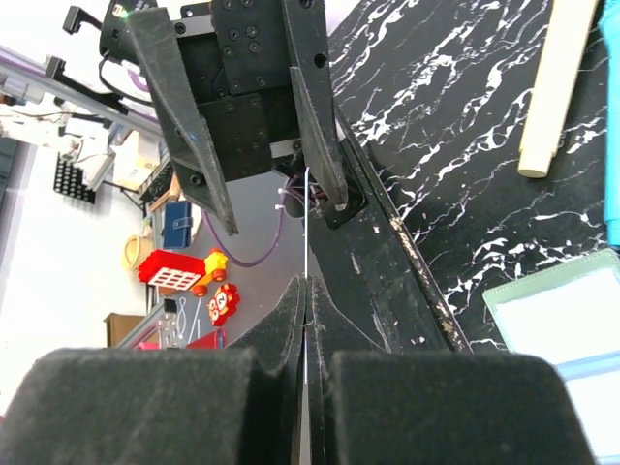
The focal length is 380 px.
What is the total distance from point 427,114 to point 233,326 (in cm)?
44.6

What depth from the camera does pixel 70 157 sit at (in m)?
1.274

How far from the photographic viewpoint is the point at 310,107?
0.638 ft

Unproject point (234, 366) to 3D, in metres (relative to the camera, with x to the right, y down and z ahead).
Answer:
(-0.007, 0.011, 0.033)

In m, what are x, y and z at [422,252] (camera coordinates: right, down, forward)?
(0.128, 0.018, 0.434)

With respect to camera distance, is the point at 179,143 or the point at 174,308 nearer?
the point at 179,143

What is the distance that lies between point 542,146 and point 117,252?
8.840 feet

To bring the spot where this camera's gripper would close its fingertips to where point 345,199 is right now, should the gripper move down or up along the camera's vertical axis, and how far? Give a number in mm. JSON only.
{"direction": "up", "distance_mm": 38}

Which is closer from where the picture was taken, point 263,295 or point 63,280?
point 263,295

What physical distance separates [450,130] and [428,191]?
7.8 centimetres

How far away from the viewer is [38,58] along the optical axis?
0.608 m

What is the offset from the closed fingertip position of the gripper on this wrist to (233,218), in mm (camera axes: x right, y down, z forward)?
(-34, -28, 25)

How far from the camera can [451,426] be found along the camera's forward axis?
0.097ft

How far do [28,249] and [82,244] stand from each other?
29.7cm

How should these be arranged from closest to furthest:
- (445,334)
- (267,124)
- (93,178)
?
(267,124) < (445,334) < (93,178)

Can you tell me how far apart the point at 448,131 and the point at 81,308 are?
240.1 centimetres

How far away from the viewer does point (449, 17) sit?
0.494 metres

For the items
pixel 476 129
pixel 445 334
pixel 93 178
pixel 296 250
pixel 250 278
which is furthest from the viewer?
pixel 93 178

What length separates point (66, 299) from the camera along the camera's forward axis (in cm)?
218.7

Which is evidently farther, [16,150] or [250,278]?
[16,150]

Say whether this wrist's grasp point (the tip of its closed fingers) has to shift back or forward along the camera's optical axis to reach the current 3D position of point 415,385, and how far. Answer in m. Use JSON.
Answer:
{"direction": "back", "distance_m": 0.118}

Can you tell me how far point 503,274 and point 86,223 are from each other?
2.716 meters

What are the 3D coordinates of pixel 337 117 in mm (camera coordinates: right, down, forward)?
(42, -185, 593)

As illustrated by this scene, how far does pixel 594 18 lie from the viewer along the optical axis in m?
0.366

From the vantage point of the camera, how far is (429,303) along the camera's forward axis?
16.42 inches

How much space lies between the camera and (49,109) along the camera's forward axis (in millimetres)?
1177

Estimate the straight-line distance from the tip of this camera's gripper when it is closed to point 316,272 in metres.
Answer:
0.394
